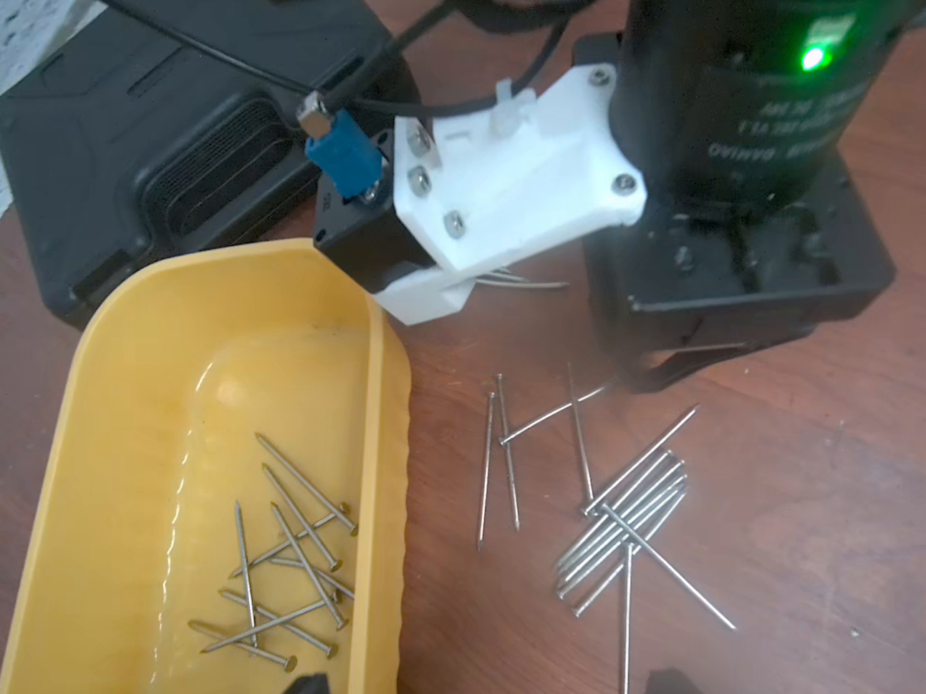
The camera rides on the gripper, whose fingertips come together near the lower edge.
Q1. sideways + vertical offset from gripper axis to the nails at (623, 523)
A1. 6.1cm to the right / 5.3cm down

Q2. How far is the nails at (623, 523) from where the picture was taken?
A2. 21.9cm

